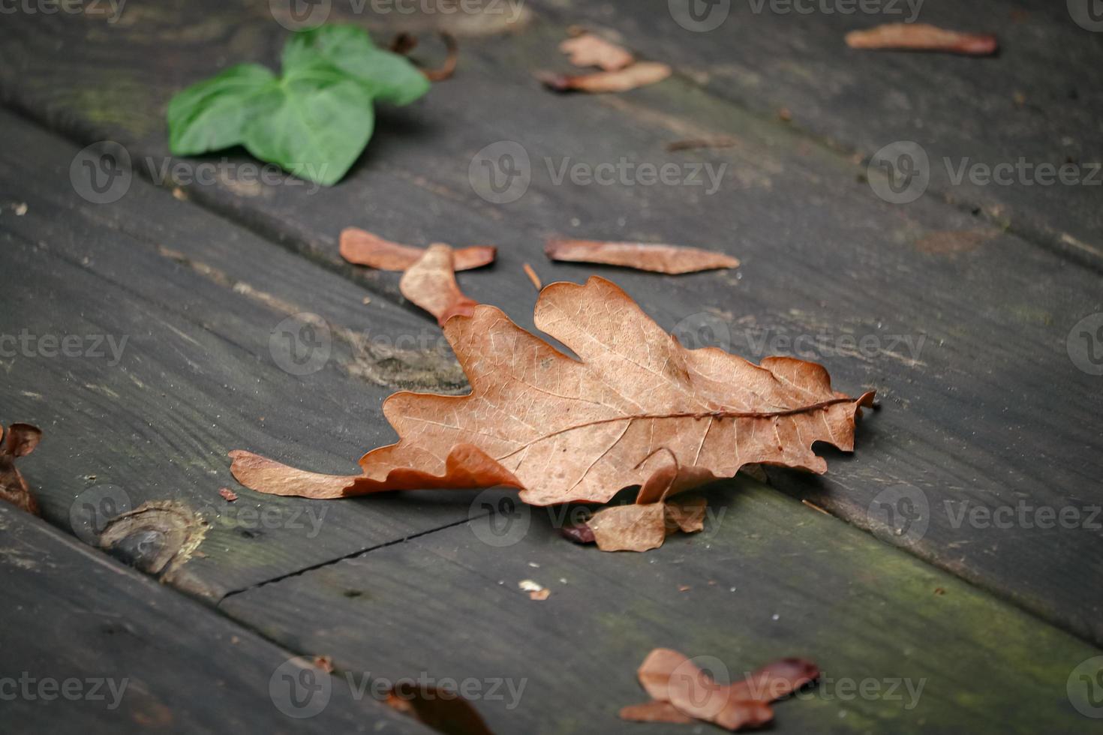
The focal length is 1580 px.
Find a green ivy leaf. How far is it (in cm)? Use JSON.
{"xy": [298, 105], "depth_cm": 38.3}
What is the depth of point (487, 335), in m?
0.294
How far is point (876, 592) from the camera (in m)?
0.274
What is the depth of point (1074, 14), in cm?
45.0
